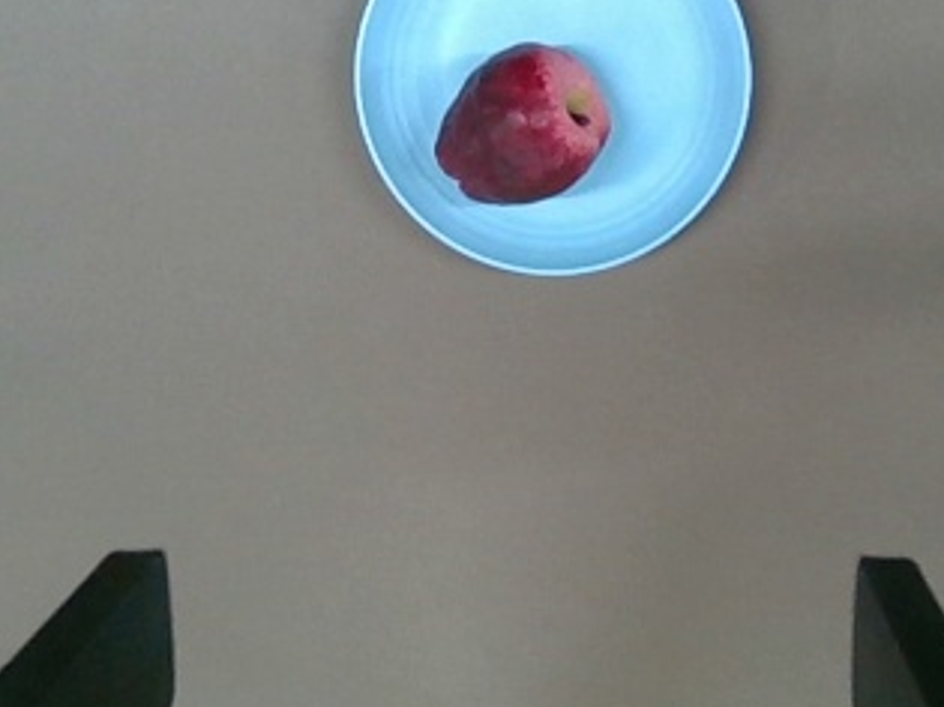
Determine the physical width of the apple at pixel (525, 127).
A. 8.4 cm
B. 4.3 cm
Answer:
A. 8.4 cm
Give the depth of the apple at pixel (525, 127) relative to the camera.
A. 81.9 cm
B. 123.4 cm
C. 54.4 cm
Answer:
C. 54.4 cm
